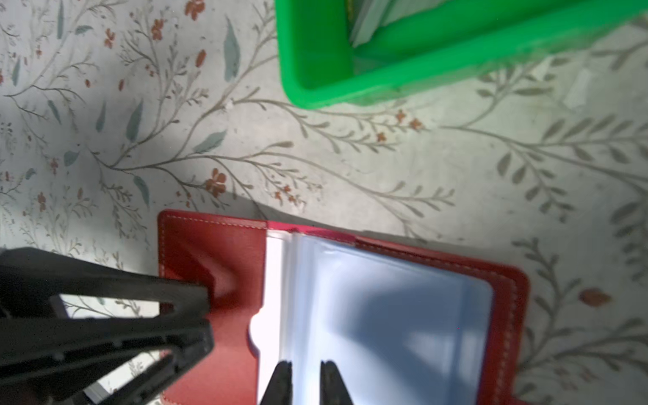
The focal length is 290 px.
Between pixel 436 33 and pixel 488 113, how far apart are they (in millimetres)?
32

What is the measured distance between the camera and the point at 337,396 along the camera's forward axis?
73mm

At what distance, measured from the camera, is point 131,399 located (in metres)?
0.098

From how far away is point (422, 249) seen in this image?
109 millimetres

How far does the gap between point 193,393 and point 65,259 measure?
3.88 inches

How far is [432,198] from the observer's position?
10.7 centimetres

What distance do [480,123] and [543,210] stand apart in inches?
1.27

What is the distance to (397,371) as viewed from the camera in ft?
0.341

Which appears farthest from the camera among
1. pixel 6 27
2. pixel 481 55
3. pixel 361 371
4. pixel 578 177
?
pixel 6 27

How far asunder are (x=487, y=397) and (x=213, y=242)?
0.131m

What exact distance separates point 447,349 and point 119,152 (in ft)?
0.759

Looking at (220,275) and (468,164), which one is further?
(220,275)

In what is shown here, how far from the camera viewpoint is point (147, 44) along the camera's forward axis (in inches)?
7.15

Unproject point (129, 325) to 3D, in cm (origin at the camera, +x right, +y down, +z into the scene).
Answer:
(-6.8, 4.1, 9.4)

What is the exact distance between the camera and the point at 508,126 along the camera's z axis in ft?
0.318

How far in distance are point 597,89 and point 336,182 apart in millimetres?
85

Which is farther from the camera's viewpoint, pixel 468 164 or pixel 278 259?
pixel 278 259

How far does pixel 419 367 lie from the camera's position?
10.0cm

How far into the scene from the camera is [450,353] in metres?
0.096

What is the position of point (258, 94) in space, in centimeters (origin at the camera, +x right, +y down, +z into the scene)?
(-3.3, -5.0, 14.2)

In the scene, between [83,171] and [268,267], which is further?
[83,171]

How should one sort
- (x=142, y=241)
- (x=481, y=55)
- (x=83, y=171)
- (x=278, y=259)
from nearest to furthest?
(x=481, y=55) < (x=278, y=259) < (x=142, y=241) < (x=83, y=171)

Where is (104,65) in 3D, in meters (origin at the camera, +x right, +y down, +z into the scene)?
(-0.163, -0.095, 0.205)
